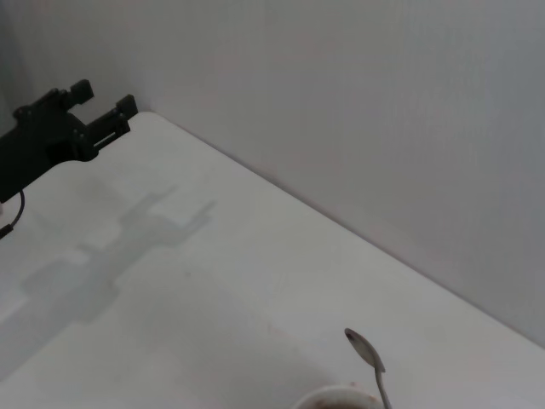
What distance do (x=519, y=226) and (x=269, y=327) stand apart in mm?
232

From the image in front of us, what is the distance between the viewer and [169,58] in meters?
0.675

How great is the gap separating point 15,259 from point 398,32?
1.474 feet

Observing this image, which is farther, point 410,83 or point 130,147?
point 130,147

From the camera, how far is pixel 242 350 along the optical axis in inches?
18.25

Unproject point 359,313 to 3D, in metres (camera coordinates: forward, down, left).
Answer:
(0.494, 0.103, -0.078)

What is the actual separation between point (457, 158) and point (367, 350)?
0.609 ft

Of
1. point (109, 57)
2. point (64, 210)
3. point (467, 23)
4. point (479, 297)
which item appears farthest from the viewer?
point (109, 57)

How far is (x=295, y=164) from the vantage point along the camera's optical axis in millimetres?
593

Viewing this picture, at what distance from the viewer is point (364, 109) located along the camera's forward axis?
0.465m

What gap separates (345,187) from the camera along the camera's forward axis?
21.40 inches

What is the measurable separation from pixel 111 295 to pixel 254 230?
168 millimetres

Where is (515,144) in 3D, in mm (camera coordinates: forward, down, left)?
(376, -44, -171)

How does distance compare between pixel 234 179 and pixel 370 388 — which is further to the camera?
pixel 234 179

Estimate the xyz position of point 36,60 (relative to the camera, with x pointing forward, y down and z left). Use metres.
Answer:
(1.059, -0.296, 0.492)

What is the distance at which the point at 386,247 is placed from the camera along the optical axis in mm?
553

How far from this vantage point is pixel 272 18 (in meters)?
0.499

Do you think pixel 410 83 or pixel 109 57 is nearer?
pixel 410 83

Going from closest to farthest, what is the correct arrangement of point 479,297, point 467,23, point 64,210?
point 467,23 → point 479,297 → point 64,210

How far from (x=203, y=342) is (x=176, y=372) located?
36mm

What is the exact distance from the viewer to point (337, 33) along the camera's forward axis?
1.459 ft

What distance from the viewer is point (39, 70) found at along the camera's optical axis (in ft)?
3.530

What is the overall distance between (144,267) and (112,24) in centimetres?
38.8
